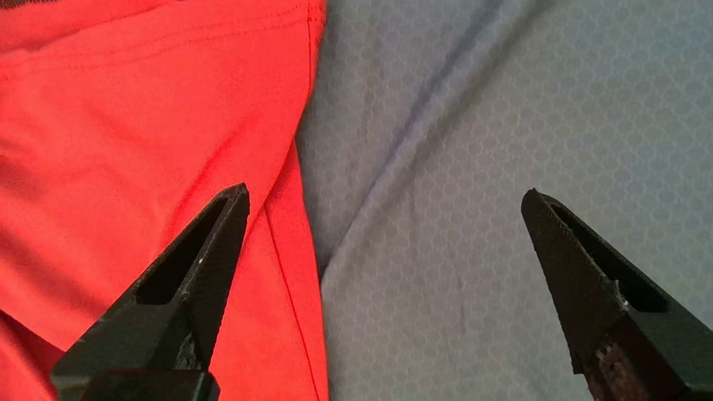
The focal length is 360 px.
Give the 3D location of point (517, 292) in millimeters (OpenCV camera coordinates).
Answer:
(78, 45, 172)

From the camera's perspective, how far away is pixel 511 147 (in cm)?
17.0

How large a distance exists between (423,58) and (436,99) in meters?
0.027

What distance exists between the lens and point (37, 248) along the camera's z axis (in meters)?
0.195

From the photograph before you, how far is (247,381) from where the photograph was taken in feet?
0.580

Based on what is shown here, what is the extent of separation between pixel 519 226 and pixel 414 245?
2.03 inches

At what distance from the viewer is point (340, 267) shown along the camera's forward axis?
178 millimetres

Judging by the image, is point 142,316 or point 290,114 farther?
point 290,114

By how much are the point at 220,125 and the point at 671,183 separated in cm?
21.2

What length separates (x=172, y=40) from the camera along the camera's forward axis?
6.86 inches

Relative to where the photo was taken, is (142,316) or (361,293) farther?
(361,293)

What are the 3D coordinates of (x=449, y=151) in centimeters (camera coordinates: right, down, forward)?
(4.5, -2.4, 17.3)

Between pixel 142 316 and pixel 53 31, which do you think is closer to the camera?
pixel 142 316

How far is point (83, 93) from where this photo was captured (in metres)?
0.183

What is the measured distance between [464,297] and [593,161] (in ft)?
0.291

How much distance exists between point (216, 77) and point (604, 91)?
0.182m

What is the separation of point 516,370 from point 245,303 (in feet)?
0.445

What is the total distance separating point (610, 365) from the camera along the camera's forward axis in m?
0.071

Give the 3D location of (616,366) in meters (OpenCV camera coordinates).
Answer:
(0.051, 0.033, 0.069)

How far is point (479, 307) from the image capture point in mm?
175

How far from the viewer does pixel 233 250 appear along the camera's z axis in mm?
97
